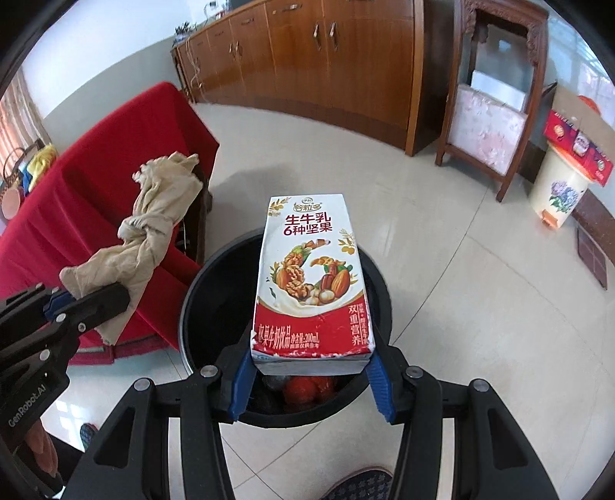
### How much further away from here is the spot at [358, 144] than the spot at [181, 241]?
14.6 inches.

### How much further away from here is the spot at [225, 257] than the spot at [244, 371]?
8.5 inches.

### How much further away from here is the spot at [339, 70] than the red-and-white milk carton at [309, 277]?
23.8 inches.

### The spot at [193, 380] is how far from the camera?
2.7 inches.

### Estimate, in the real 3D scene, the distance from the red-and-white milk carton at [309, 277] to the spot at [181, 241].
19.8 inches.

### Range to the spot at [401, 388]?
2.8 inches.

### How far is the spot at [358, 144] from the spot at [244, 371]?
38.9 inches.

